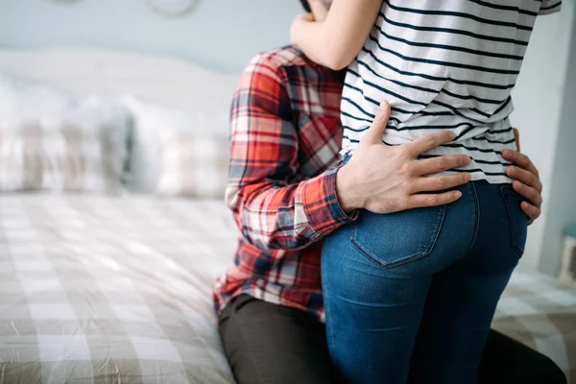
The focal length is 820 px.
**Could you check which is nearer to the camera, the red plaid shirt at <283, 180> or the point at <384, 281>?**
the point at <384, 281>

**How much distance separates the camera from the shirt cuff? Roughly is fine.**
roughly 1220 mm

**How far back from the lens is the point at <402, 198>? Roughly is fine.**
roughly 1136 mm

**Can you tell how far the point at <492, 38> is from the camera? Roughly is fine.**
roughly 1135 mm

